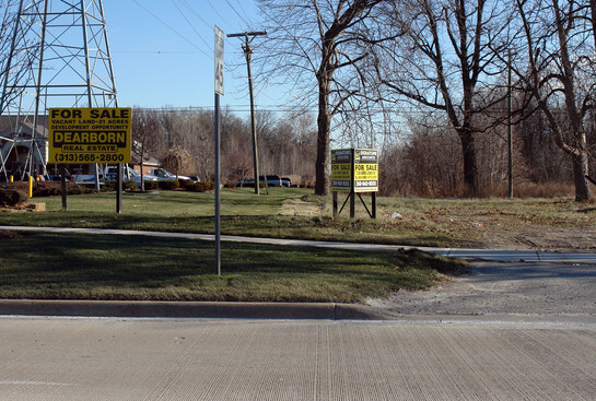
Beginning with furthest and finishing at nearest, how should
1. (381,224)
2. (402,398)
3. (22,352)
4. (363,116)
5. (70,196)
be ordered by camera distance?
(70,196)
(363,116)
(381,224)
(22,352)
(402,398)

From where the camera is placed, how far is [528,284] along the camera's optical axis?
1054 centimetres

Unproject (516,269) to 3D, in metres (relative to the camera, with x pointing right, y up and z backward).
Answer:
(3.68, -1.15, -11.88)

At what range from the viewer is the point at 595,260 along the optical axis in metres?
12.9

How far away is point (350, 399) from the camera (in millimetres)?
5454

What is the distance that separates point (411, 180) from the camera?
5347 centimetres

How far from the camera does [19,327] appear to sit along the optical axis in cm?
792

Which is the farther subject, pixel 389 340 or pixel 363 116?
pixel 363 116

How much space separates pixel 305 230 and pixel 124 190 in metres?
20.3

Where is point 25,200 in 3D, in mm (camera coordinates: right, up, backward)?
(-9273, -9, -22651)

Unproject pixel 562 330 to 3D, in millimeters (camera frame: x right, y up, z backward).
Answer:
(2972, -1458, -8009)

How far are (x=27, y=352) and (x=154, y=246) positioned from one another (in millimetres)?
6141

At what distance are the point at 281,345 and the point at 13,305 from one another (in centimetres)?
387

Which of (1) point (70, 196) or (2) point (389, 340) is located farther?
(1) point (70, 196)

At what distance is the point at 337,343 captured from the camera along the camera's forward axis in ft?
23.8

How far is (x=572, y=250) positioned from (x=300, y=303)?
7813 millimetres

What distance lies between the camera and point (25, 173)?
46.2 m

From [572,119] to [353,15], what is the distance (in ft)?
43.1

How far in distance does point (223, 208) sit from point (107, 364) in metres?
17.0

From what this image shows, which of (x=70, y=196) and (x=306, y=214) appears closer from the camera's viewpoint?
(x=306, y=214)

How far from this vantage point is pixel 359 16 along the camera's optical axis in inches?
902

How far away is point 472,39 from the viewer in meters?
32.2

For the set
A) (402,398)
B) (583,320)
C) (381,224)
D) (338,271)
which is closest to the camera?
(402,398)
